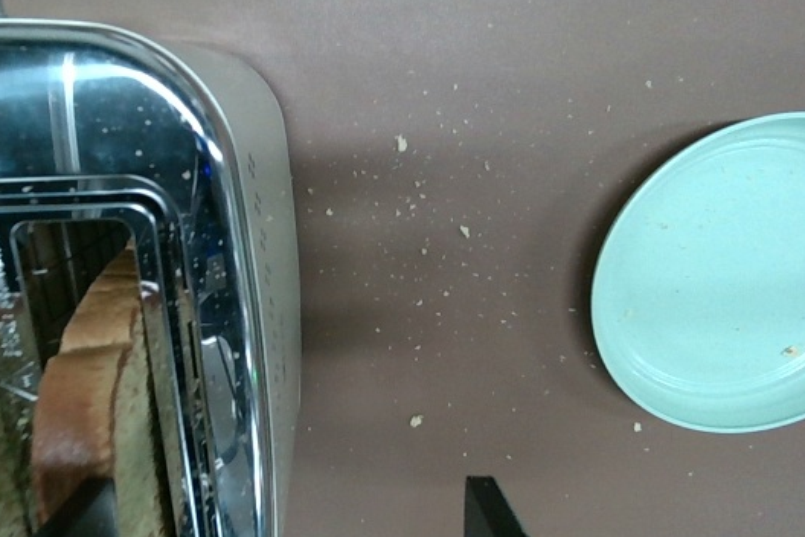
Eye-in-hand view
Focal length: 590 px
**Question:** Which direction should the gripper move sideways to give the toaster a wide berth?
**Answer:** Right.

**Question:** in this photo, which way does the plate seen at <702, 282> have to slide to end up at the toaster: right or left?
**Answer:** Left.

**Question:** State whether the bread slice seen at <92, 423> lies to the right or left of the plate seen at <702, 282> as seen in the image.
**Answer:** Left.

